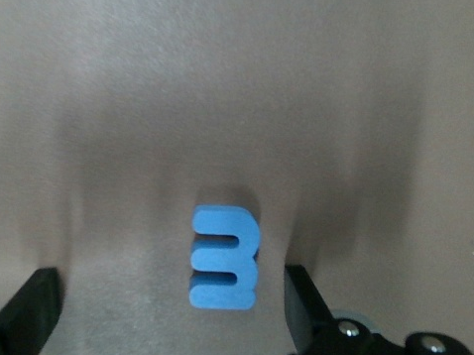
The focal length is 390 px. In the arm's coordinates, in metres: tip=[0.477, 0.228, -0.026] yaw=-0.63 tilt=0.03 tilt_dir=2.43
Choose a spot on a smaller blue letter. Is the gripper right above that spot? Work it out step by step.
Smaller blue letter: pixel (227, 262)
Where the gripper would land: (172, 272)
Gap right in the image: about 0.022 m
Gap up in the image: about 0.015 m
Image right, in the arm's axes = (cos(yaw), sin(yaw)) = (cos(-0.63), sin(-0.63)) = (0.808, -0.589)
Image up, in the arm's axes = (-sin(yaw), cos(yaw)) = (0.589, 0.808)
Move = gap right * image right + gap up * image up = 0.022 * (0.808, -0.589) + 0.015 * (0.589, 0.808) = (0.027, -0.001) m
New position = tip + move = (0.477, 0.228) + (0.027, -0.001) = (0.504, 0.227) m
Length of the move = sqrt(0.027^2 + (-0.001)^2) = 0.027 m
Lined up (within 0.02 m)? 0.027 >= 0.02, so no
